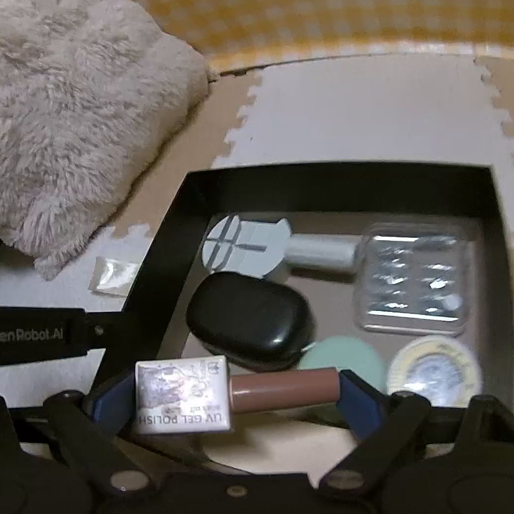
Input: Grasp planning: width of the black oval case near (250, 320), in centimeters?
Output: 5.4 cm
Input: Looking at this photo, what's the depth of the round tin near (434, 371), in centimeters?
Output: 16.5 cm
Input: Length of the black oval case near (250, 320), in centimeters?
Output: 8.0 cm
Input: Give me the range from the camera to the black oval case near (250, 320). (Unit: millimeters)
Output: 208 mm
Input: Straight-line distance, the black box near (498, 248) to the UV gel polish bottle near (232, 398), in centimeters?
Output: 14.8 cm
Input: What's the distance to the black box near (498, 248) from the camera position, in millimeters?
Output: 152 mm
